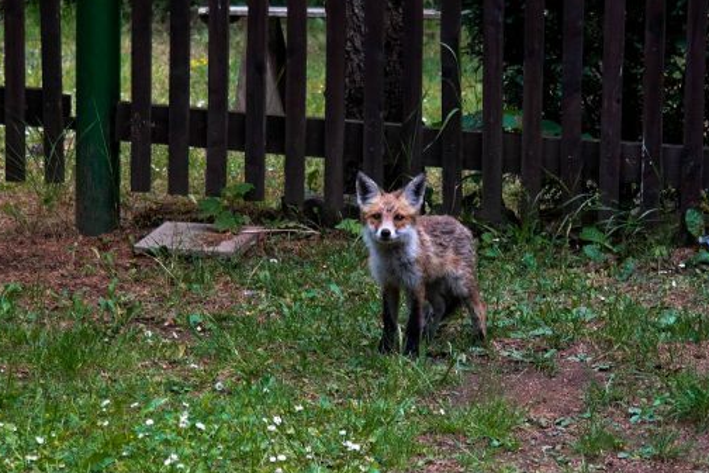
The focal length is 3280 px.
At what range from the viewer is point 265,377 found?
12296 mm

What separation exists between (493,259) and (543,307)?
172 cm

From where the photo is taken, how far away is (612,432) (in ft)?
37.1

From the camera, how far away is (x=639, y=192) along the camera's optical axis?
16556 millimetres

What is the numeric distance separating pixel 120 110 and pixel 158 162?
3974mm

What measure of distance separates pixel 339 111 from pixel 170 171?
109cm

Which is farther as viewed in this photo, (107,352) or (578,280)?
(578,280)

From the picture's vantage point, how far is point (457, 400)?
12.0 metres

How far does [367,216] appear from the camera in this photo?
42.1 ft

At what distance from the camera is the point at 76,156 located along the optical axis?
1684 centimetres

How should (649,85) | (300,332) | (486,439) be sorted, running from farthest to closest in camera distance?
1. (649,85)
2. (300,332)
3. (486,439)

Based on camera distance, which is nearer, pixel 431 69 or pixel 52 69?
pixel 52 69

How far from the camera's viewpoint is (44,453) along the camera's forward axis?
1024 centimetres

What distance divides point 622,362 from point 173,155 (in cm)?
465

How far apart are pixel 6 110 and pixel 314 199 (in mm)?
1724

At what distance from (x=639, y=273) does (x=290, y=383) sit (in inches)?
154

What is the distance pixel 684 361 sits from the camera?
42.4 ft

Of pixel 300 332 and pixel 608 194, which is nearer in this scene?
pixel 300 332

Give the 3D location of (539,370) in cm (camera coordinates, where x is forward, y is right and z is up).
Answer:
(1276, 72, -52)

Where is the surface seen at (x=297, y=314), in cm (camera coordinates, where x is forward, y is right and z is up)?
(1390, -24, -33)

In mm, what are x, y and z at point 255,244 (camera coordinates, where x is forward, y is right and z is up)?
(16527, -500, -39)

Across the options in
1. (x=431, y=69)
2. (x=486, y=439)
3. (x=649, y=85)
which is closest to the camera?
(x=486, y=439)

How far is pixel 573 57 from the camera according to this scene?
53.4ft
